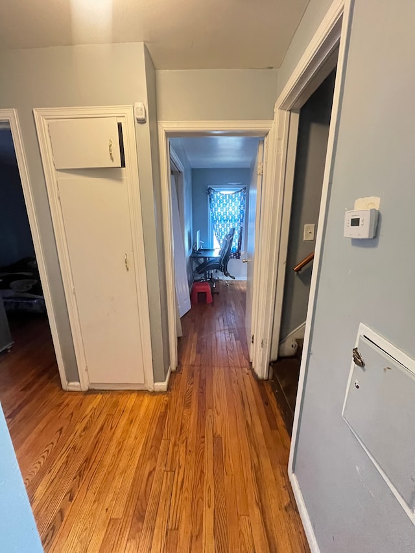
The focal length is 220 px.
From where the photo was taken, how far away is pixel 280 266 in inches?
67.4

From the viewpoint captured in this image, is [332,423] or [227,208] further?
[227,208]

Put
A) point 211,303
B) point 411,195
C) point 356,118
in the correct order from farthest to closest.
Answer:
point 211,303
point 356,118
point 411,195

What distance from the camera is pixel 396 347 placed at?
55 cm

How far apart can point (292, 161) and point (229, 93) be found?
644 mm

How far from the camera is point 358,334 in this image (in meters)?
0.69

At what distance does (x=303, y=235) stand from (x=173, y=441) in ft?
5.63

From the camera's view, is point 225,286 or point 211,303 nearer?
point 211,303

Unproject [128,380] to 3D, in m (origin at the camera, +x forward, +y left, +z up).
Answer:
(1.84, 0.66, -0.86)

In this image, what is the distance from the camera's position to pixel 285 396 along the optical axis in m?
1.61

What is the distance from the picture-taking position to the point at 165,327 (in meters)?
1.87

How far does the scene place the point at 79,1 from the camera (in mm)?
1044

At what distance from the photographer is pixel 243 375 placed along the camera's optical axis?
79.9 inches

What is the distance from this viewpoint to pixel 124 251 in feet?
5.19

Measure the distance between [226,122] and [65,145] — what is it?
1077mm

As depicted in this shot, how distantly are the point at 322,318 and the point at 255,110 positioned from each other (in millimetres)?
1476

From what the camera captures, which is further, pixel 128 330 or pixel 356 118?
pixel 128 330

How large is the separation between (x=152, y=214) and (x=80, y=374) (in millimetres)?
1426

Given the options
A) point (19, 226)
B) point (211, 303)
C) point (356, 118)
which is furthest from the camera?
point (19, 226)

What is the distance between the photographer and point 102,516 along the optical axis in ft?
3.55

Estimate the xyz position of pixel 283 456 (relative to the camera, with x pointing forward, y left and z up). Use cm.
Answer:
(135, -46, -109)

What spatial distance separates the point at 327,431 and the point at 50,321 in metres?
1.91

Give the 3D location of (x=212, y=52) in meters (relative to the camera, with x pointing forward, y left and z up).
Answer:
(1.37, -0.03, 1.38)
